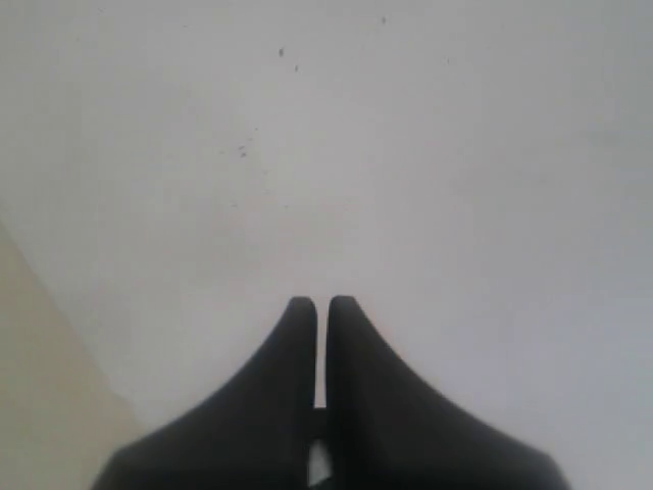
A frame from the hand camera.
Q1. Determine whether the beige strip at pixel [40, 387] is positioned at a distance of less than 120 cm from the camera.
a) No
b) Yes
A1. b) Yes

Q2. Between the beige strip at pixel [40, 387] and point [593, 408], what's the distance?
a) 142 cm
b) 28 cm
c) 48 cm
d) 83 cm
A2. d) 83 cm

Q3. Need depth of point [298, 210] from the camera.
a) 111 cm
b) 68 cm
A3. b) 68 cm

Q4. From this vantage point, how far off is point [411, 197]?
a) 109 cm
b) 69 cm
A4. b) 69 cm

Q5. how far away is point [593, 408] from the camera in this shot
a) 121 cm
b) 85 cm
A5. b) 85 cm

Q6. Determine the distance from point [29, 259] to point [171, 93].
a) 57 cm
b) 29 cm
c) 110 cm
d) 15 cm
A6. b) 29 cm

